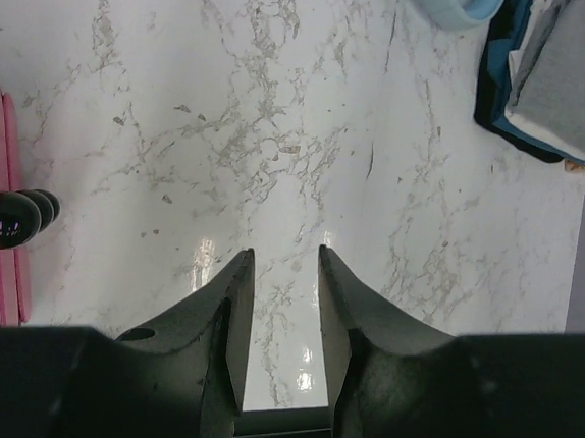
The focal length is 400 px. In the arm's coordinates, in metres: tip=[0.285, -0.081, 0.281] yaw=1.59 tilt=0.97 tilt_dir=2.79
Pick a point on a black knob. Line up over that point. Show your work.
Black knob: at (5, 216)
Going straight down, the gripper lands at: (158, 225)
Error right in the image ≈ -0.102 m
Error up in the image ≈ 0.014 m
Image right, in the arm's axes = (cos(yaw), sin(yaw)) = (cos(1.59), sin(1.59)) = (-0.019, 1.000)
Image up, in the arm's axes = (-sin(yaw), cos(yaw)) = (-1.000, -0.019)
Move = error right × image right + error up × image up = -0.102 × (-0.019, 1.000) + 0.014 × (-1.000, -0.019) = (-0.012, -0.102) m
Goal = tip + move = (0.285, -0.081) + (-0.012, -0.102) = (0.273, -0.183) m
Length of the move = √((-0.012)² + (-0.102)²) = 0.103 m
Lined up already (within 0.02 m)? 0.103 ≥ 0.02, so no
